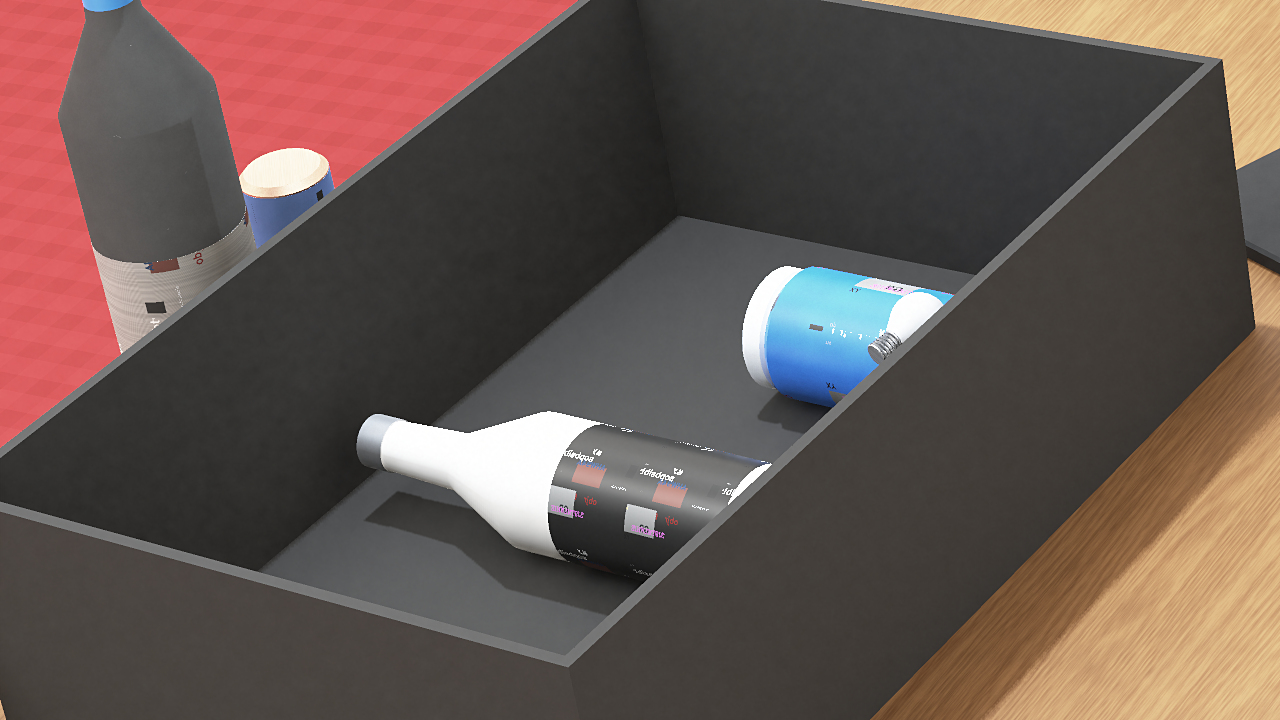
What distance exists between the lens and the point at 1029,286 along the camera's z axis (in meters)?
2.385

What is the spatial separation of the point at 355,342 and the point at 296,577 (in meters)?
0.139

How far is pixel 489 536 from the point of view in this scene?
8.327 ft

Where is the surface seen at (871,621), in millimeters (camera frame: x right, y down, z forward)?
(115, 130, 2320)

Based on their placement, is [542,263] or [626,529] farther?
[542,263]

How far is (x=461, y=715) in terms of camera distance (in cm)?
218.4

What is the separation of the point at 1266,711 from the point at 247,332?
1.946 ft

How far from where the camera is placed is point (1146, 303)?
248.6 centimetres

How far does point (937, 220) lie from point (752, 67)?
0.141m

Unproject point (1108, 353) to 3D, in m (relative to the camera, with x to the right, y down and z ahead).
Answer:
(0.247, -0.003, 2.463)

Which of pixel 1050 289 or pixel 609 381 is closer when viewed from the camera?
pixel 1050 289

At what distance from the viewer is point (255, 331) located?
8.239 feet

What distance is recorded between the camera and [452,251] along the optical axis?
263.8cm

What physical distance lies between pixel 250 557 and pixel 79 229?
237.1cm

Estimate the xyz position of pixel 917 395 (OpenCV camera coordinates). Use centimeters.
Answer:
(13.8, 1.8, 231.7)

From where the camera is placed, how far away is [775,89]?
270.6 centimetres

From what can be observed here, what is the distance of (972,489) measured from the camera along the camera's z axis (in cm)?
237.6

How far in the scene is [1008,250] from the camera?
2370 millimetres

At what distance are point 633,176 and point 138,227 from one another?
1.159ft

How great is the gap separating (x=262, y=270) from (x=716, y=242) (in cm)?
36.5
